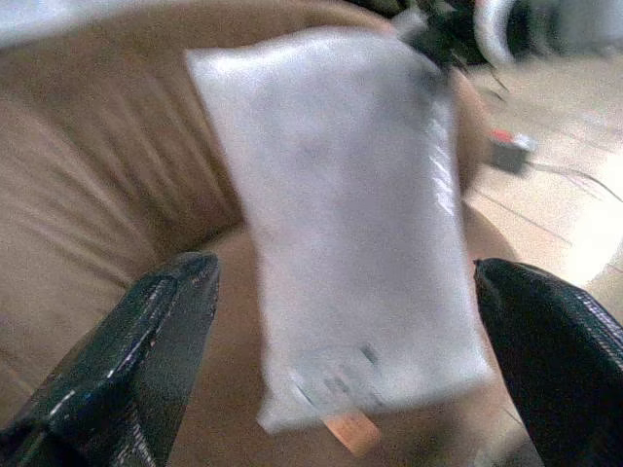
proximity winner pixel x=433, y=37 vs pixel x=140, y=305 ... Pixel x=140, y=305.
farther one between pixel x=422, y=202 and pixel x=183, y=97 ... Pixel x=183, y=97.
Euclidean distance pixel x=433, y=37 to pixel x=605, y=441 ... 34 cm.
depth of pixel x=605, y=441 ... 6 cm.
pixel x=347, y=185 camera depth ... 39 cm.
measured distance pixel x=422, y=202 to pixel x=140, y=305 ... 35 cm.
